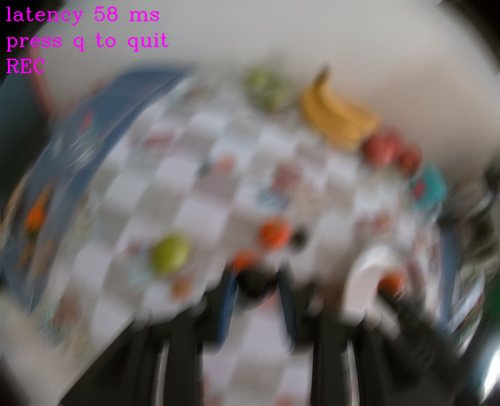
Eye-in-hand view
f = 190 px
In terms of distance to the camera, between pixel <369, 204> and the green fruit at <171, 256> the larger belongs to pixel <369, 204>.
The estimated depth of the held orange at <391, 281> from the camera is 15.7 cm.
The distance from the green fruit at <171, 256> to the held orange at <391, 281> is 24.1 cm.
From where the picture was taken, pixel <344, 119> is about 33.3 cm away.
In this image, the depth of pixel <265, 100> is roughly 35.2 cm.
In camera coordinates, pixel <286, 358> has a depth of 20.3 cm.
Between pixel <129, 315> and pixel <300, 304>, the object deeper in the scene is pixel <129, 315>.
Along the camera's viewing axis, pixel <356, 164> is 36.1 cm out.
